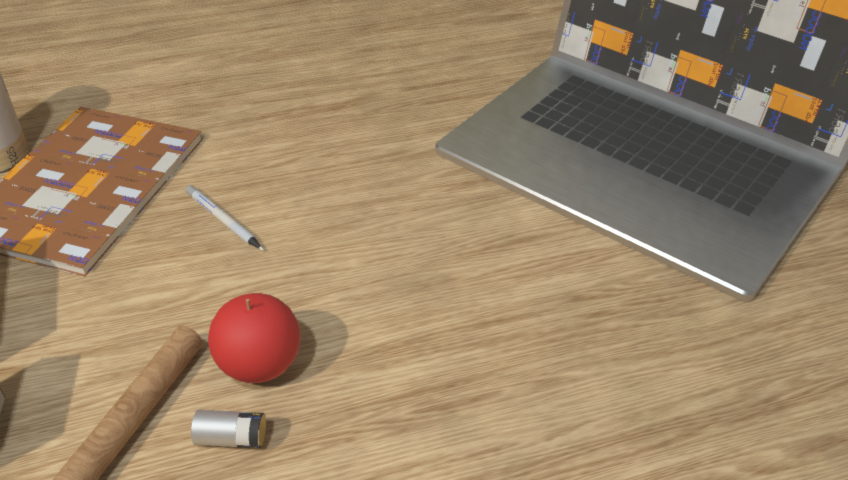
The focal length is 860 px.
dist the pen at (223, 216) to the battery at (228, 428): 25.8 cm
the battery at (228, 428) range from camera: 63.2 cm
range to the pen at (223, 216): 82.8 cm
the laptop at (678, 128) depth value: 93.4 cm
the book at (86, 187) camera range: 85.5 cm
